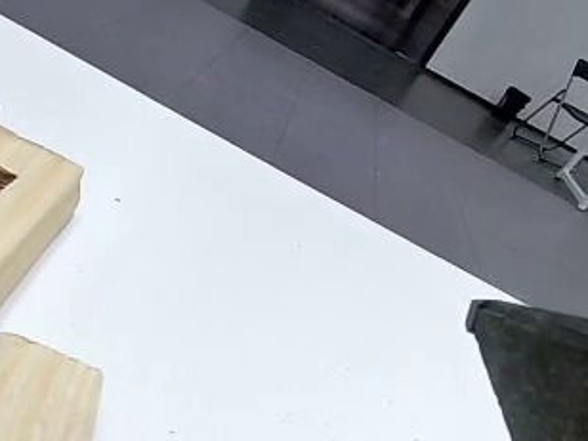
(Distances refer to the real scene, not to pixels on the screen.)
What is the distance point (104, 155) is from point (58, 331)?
0.464 feet

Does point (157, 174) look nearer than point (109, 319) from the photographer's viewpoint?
No

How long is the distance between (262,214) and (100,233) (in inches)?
4.61

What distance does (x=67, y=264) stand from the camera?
0.239m

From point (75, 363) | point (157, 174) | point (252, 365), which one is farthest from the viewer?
point (157, 174)

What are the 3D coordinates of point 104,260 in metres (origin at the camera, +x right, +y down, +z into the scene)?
(-0.086, 0.018, 0.253)

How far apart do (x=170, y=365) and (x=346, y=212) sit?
0.225 meters

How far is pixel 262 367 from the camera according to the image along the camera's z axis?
0.248m

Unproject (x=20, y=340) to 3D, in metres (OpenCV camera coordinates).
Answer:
(-0.086, 0.038, 0.169)

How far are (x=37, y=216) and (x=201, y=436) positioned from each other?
0.106 meters

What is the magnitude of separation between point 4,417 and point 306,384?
139 mm

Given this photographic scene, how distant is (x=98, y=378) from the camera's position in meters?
0.173

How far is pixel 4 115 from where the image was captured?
30.3 centimetres

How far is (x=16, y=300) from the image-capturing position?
0.681ft

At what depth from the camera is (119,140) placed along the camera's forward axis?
1.130 feet

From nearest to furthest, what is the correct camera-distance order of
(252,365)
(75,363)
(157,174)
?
(75,363) < (252,365) < (157,174)

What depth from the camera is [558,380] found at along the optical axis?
8.0cm

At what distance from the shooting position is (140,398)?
0.658 ft

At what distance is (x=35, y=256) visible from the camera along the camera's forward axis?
0.226 metres

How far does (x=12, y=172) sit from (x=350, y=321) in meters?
0.185

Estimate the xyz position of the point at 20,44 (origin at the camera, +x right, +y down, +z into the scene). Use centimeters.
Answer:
(-18.5, -12.0, 38.0)
